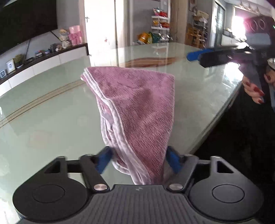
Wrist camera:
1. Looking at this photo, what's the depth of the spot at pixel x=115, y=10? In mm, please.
1771 mm
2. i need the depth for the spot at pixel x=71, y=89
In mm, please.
272 mm
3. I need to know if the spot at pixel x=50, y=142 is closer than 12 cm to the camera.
No
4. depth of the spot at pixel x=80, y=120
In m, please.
0.191 m
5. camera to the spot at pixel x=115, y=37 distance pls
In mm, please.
2152 mm
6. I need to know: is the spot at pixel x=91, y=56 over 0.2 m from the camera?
Yes
